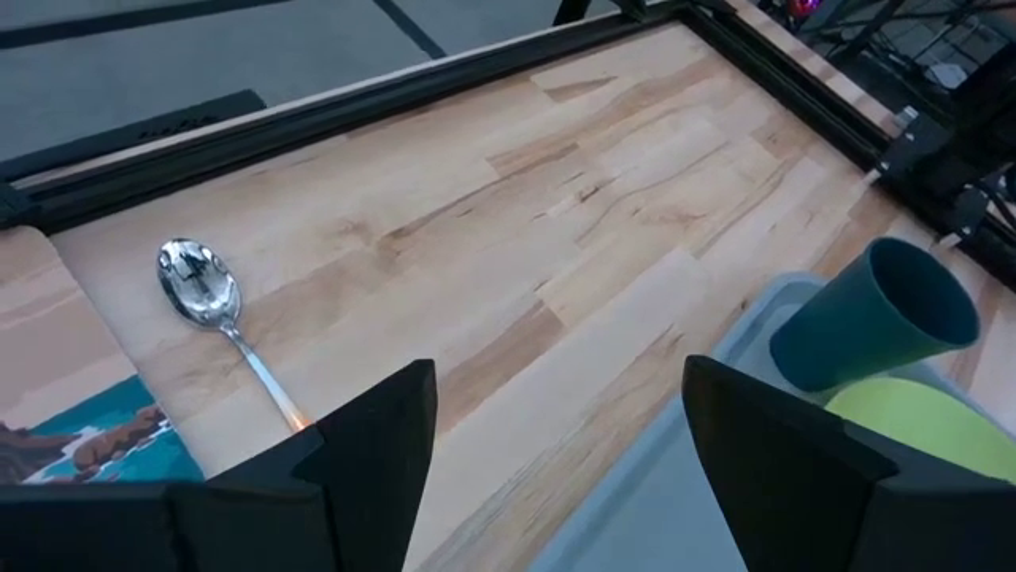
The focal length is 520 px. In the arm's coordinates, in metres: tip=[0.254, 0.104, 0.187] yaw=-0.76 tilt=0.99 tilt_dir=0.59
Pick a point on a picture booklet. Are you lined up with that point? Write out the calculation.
Picture booklet: pixel (96, 437)
Where the gripper would land if lowered vertically: (411, 537)
Error right in the image: about -0.154 m
Error up in the image: about 0.033 m
Image right, in the arm's axes = (cos(yaw), sin(yaw)) = (cos(-0.76), sin(-0.76)) = (0.725, -0.689)
Image up, in the arm's axes = (-sin(yaw), cos(yaw)) = (0.689, 0.725)
Move = error right * image right + error up * image up = -0.154 * (0.725, -0.689) + 0.033 * (0.689, 0.725) = (-0.089, 0.130) m
Goal = tip + move = (0.254, 0.104) + (-0.089, 0.130) = (0.165, 0.234) m
Length of the move = sqrt((-0.089)^2 + 0.130^2) = 0.158 m
Lined up (within 0.02 m)? 0.158 >= 0.02, so no
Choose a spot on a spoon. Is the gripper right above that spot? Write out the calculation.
Spoon: pixel (200, 286)
Where the gripper would land if lowered vertically: (411, 537)
Error right in the image: about -0.132 m
Error up in the image: about 0.112 m
Image right, in the arm's axes = (cos(yaw), sin(yaw)) = (cos(-0.76), sin(-0.76)) = (0.725, -0.689)
Image up, in the arm's axes = (-sin(yaw), cos(yaw)) = (0.689, 0.725)
Move = error right * image right + error up * image up = -0.132 * (0.725, -0.689) + 0.112 * (0.689, 0.725) = (-0.019, 0.172) m
Goal = tip + move = (0.254, 0.104) + (-0.019, 0.172) = (0.235, 0.276) m
Length of the move = sqrt((-0.019)^2 + 0.172^2) = 0.173 m
Lined up (within 0.02 m)? 0.173 >= 0.02, so no
